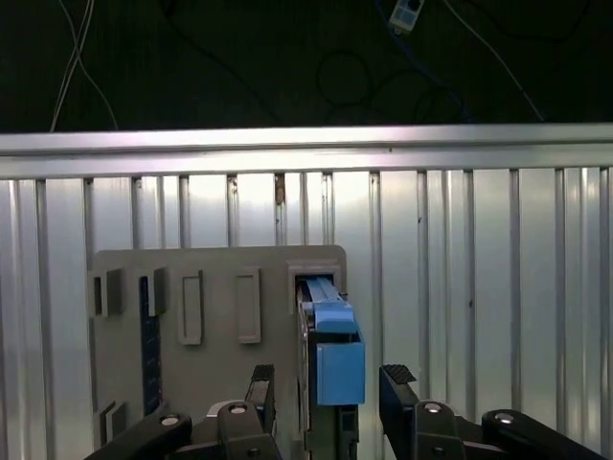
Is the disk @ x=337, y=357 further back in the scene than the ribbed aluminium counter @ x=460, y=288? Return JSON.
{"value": false}
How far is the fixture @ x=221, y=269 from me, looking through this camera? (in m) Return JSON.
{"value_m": 0.308}
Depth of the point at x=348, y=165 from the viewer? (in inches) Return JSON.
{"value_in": 12.5}
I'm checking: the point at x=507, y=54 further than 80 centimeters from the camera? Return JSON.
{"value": true}
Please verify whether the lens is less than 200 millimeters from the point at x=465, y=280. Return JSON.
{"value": false}
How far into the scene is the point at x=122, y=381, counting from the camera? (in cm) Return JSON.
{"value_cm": 31.0}
